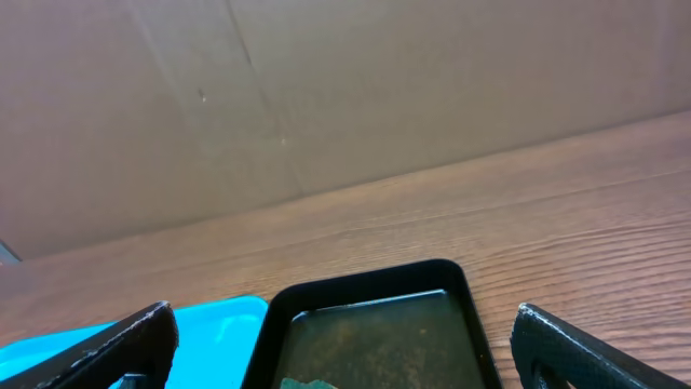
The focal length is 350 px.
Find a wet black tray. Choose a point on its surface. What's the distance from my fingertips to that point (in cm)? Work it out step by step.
Where the fingertips would meet: at (341, 322), depth ≈ 9.5 cm
Wet black tray: at (378, 329), depth ≈ 32.6 cm
Forward = object depth - fingertip depth = 32.6 - 9.5 = 23.1 cm
Right of the fingertips ≈ 3.4 cm
Down from the fingertips ≈ 9.2 cm
Distance = sqrt(forward^2 + right^2 + down^2) = sqrt(23.1^2 + 3.4^2 + 9.2^2) = 25.1 cm
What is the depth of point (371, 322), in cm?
33.4
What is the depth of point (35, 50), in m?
0.57
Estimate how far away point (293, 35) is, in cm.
52.2
